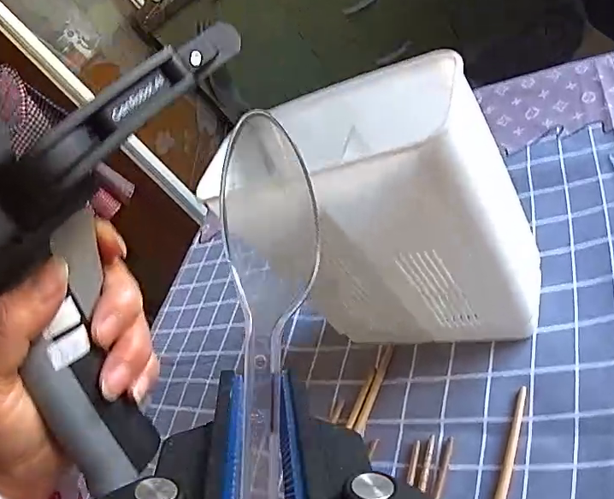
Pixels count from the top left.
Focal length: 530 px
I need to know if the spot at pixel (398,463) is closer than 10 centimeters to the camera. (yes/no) no
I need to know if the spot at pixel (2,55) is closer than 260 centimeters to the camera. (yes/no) yes
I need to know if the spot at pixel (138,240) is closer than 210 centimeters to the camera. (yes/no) yes
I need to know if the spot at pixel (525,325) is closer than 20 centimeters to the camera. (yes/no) no
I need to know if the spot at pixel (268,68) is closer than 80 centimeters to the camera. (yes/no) no
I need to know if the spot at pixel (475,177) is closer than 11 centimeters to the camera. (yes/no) no
